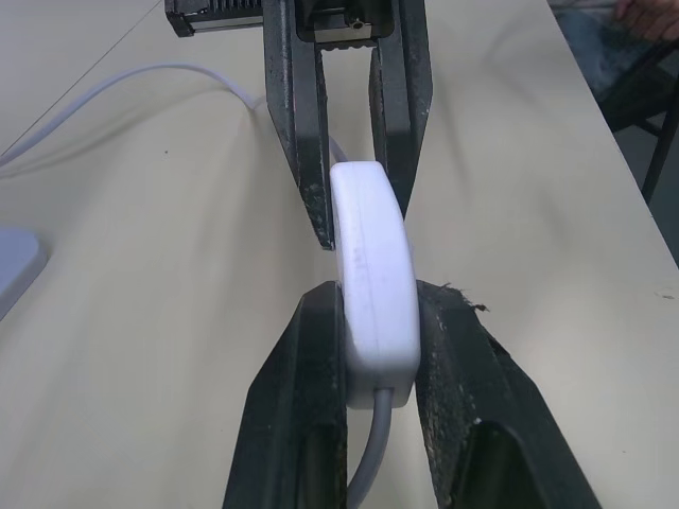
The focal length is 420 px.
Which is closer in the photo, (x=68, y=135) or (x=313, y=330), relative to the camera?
(x=313, y=330)

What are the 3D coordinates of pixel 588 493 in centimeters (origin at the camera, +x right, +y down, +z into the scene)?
(3.1, 3.0, 5.2)

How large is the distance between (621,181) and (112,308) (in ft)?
0.852

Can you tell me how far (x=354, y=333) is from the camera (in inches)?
2.90

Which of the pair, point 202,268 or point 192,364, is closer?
point 192,364

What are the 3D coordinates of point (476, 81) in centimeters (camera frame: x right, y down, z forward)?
(9.4, -12.1, 28.7)

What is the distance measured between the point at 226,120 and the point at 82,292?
0.466ft

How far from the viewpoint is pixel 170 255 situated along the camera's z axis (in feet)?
0.680

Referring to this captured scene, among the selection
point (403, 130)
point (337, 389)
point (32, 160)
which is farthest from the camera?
point (32, 160)

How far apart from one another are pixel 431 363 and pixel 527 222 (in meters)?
0.155

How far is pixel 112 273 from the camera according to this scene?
0.203m

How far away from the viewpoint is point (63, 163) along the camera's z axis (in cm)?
26.2

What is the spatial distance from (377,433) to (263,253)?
0.139 m

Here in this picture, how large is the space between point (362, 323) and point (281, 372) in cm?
1.7

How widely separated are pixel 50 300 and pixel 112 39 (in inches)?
11.18

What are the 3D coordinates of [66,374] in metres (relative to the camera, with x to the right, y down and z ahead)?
(-0.113, 0.049, 0.171)

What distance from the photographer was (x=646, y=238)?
0.192 m

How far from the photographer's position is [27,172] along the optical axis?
0.260 meters

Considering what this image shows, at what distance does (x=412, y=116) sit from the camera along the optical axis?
0.112 m

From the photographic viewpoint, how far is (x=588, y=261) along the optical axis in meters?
0.185

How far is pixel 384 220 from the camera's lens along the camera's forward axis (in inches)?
3.38

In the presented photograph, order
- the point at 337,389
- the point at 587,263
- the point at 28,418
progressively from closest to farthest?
the point at 337,389, the point at 28,418, the point at 587,263
